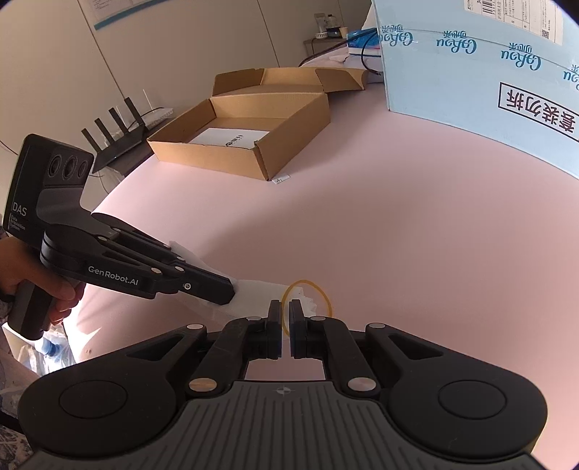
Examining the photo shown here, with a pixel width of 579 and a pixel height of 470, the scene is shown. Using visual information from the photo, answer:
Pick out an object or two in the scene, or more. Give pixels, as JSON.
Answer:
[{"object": "band", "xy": [308, 302]}]

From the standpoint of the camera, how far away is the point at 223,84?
49.2 centimetres

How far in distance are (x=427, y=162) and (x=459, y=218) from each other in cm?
9.1

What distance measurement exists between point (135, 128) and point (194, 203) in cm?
106.3

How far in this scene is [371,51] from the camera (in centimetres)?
46.5

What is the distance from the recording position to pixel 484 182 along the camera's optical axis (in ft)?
0.737

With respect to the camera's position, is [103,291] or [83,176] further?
[103,291]

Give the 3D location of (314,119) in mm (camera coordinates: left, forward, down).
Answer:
(-46, 345, -169)

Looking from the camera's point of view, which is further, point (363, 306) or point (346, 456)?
point (363, 306)

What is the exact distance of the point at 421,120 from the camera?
331mm

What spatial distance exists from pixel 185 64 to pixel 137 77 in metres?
0.318

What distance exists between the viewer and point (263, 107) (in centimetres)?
43.2

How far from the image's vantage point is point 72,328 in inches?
9.51

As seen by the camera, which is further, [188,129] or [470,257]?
[188,129]

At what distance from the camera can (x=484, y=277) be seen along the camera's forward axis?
166 mm

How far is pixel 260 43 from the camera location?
1607 mm

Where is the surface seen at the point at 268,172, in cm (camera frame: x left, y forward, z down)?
(1.4, 30.4, -7.9)

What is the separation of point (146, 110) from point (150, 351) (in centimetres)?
157.7
